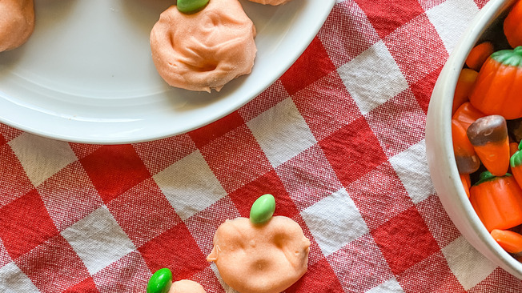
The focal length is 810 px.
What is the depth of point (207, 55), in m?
0.34
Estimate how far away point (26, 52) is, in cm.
35.6
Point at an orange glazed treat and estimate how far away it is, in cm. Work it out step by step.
Pixel: (260, 250)
Endpoints: (206, 259), (310, 242)
Span in the image = sqrt((310 - 206)^2 + (259 - 242)^2) = 105 px
Actual span ≈ 4.6 cm
Depth = focal length * actual span / span in the image = 810 * 4.6 / 105 = 35.5 cm
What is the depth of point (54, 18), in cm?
35.3
